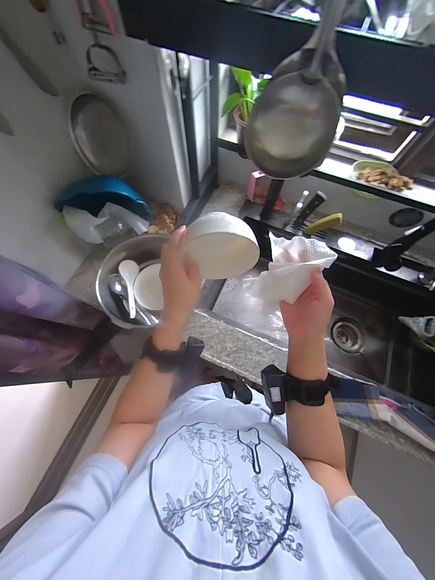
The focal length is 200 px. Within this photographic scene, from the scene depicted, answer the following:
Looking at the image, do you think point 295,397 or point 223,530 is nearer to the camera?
point 223,530

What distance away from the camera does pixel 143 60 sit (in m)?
0.326

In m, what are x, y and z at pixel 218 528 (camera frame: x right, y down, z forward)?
(0.001, 0.195, 0.166)

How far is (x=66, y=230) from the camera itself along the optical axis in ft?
1.822

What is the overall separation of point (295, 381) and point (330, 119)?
0.332 metres

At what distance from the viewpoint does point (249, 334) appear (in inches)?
21.97

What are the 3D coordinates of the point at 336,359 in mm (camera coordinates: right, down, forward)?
(443, 259, 757)

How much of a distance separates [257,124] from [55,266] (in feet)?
1.985

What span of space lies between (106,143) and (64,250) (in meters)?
0.303

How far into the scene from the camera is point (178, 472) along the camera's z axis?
0.201 m

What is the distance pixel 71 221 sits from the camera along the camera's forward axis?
48.9cm

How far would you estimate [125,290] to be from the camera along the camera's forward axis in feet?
1.671

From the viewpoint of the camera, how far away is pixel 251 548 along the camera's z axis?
0.523 ft

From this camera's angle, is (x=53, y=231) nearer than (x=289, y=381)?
No

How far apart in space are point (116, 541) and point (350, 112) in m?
1.003

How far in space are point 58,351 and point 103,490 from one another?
0.401 metres

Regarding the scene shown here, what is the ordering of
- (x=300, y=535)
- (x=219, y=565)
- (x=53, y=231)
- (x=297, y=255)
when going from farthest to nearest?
(x=53, y=231) > (x=297, y=255) > (x=300, y=535) > (x=219, y=565)

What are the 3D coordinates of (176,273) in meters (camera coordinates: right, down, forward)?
(-0.063, -0.025, 0.310)

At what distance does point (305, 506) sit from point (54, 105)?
0.795 m

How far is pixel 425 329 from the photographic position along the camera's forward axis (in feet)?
2.068

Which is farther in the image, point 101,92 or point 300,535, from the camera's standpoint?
point 101,92

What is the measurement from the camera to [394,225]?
657 millimetres

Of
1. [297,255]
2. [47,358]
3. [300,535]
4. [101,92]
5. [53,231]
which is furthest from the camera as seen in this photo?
[53,231]
